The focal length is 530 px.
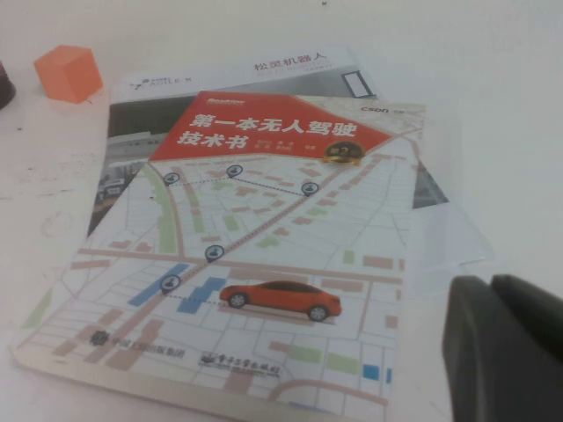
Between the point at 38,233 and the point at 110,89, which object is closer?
the point at 38,233

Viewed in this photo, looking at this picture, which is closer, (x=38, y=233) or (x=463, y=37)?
(x=38, y=233)

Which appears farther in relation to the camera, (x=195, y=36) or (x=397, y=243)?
(x=195, y=36)

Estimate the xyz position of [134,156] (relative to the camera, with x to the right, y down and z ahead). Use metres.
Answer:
(-0.101, -0.044, 0.385)

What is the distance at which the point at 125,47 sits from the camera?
1.778ft

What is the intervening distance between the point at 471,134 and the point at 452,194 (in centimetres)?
6.7

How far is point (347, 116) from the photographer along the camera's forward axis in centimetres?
37.2

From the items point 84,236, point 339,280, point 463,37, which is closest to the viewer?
point 339,280

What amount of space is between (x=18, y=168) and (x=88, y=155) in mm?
52

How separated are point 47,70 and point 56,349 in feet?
0.892

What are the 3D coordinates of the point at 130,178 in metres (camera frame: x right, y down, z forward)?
(-0.096, -0.025, 0.356)

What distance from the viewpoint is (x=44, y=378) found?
0.254 m

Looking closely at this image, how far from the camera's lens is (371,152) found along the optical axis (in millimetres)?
342

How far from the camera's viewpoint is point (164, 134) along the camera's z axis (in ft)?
1.304

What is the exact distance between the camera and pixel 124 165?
376 millimetres

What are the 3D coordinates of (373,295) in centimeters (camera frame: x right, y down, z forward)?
(4.8, 3.9, 26.1)

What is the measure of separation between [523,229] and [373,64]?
0.219 m

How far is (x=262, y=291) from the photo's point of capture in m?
0.265

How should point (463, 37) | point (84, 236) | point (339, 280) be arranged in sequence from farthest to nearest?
point (463, 37)
point (84, 236)
point (339, 280)

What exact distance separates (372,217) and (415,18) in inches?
11.80

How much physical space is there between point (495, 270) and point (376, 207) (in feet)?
0.232

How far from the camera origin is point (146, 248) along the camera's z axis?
0.976 feet

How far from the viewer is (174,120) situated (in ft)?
1.351
